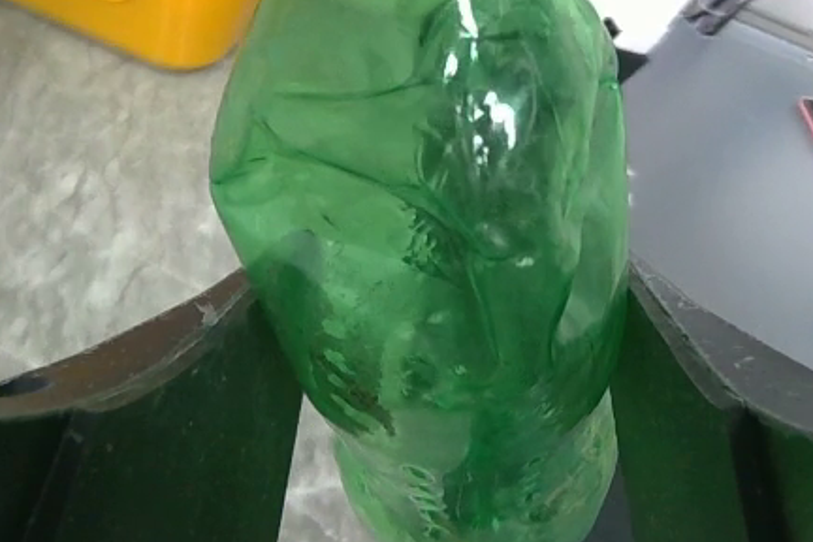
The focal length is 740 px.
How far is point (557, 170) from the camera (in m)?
0.09
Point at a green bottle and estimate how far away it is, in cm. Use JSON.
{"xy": [422, 185], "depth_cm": 8.2}
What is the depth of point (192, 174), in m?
0.45
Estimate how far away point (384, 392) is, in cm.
9.7
